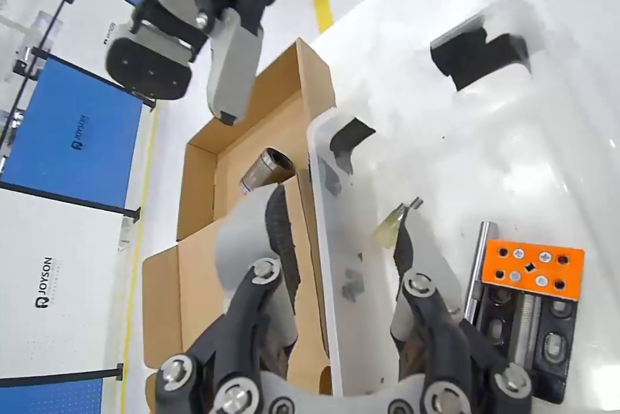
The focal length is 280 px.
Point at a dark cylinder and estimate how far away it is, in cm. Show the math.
Location: (266, 170)
Endpoints: (245, 173), (291, 160)
Span in the image = √((291 − 245)² + (173 − 160)²) = 48 px
True span ≈ 6.9 cm
Depth = focal length × true span ÷ span in the image = 280 × 6.9 ÷ 48 = 40.2 cm
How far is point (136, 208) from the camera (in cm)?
280.2
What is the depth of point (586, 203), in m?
0.208
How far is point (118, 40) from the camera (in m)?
0.185
